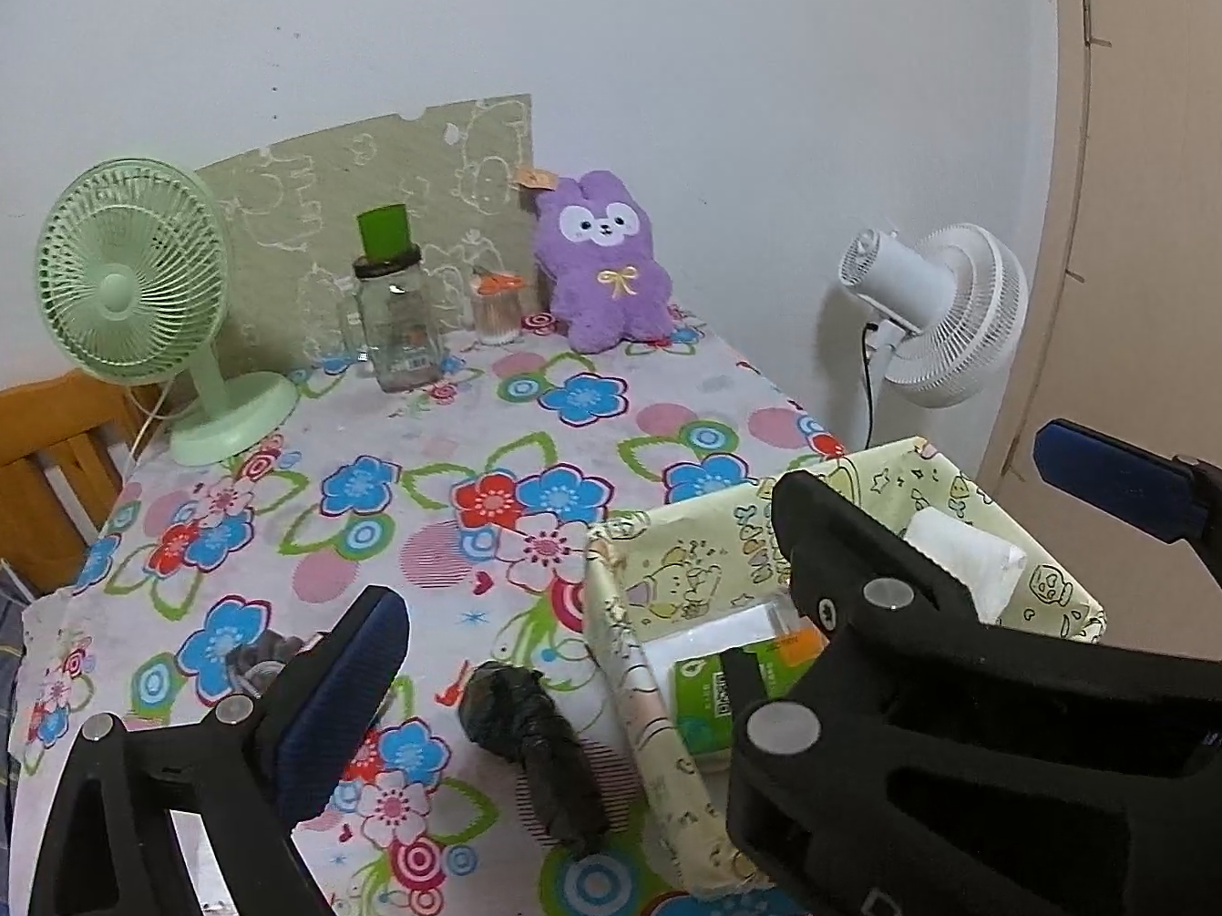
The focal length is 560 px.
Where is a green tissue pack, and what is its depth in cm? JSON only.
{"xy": [702, 699], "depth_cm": 23.6}
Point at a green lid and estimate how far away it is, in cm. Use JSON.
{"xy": [383, 226], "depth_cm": 48.2}
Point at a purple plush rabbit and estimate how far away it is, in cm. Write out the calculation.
Location: (595, 242)
Edge pixels: (550, 276), (653, 247)
Size in pixels = sqrt((653 - 550)**2 + (276 - 247)**2) = 107 px
Actual size ~ 12.0 cm
Distance from the camera = focal length * actual size / size in pixels = 560 * 12.0 / 107 = 62.8 cm
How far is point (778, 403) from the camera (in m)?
0.51
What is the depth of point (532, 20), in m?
0.52
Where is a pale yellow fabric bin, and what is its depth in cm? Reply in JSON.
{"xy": [681, 563], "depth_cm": 26.4}
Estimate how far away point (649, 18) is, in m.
0.56
